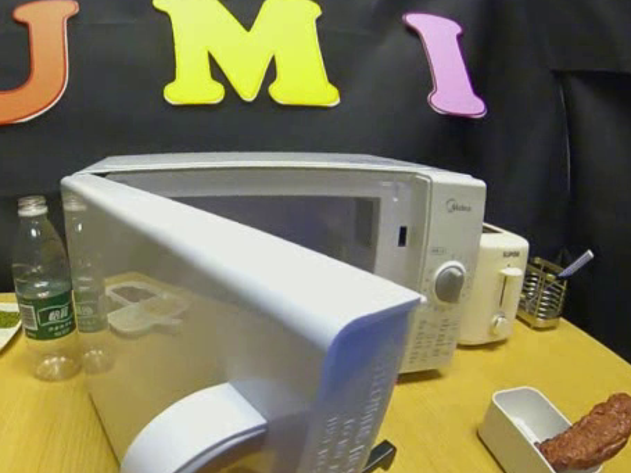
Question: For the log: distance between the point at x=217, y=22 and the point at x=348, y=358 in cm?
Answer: approx 83.2 cm

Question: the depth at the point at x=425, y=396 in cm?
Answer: I'd say 43.9 cm.

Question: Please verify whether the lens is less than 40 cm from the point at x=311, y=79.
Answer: No

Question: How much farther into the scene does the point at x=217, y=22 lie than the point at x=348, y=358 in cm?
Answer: by 65.3 cm

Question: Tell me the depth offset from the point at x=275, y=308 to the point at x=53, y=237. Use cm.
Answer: The point at x=53, y=237 is 27.2 cm farther back.

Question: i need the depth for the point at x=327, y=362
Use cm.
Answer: The depth is 9.5 cm.

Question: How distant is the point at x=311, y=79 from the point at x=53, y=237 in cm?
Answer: roughly 63.3 cm

